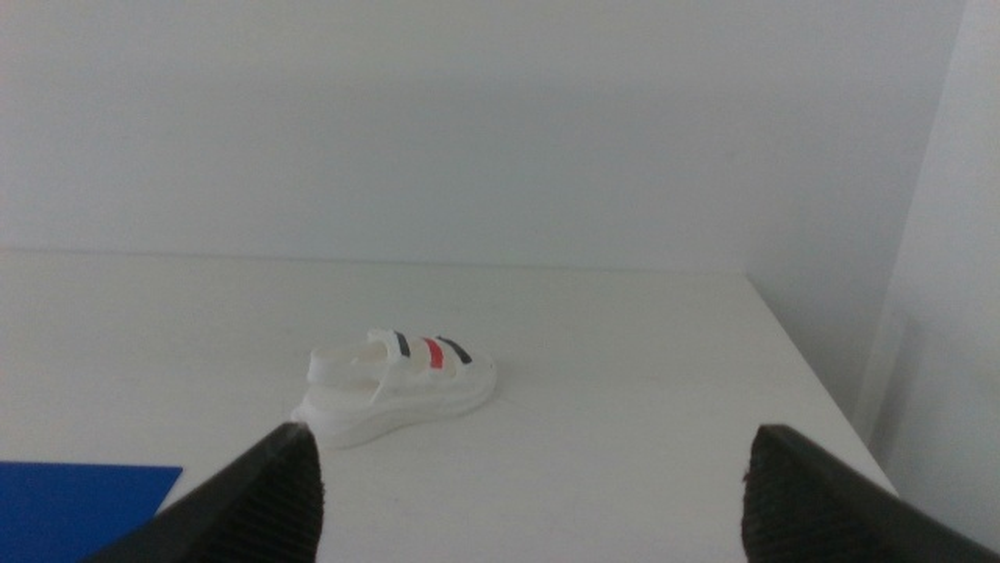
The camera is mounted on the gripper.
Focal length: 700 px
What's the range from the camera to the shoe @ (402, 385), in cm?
42.4 cm
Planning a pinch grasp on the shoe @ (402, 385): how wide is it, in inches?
2.5 in
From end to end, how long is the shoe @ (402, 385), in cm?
11.8 cm
